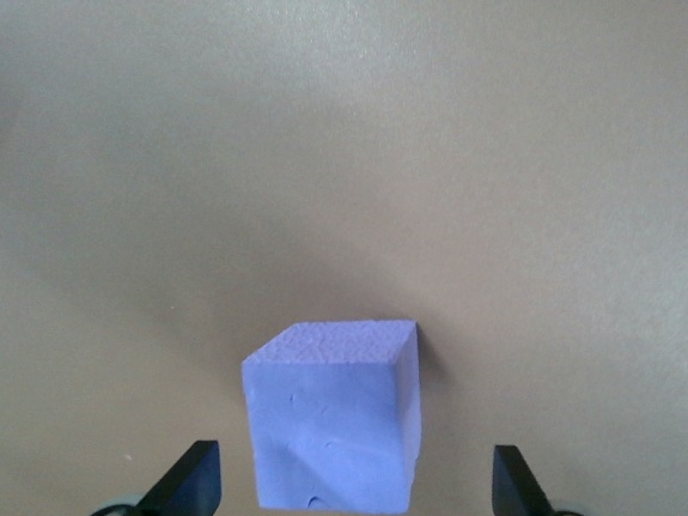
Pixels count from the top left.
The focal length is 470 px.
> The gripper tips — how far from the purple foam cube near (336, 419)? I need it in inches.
0.8
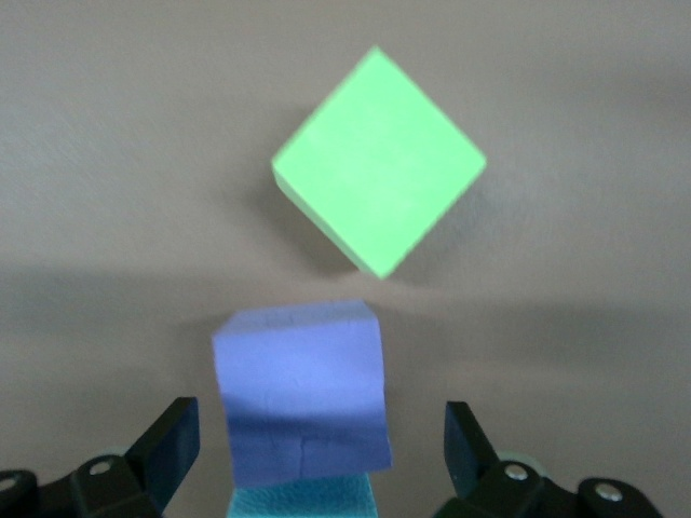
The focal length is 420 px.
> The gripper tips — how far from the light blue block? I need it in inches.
1.2
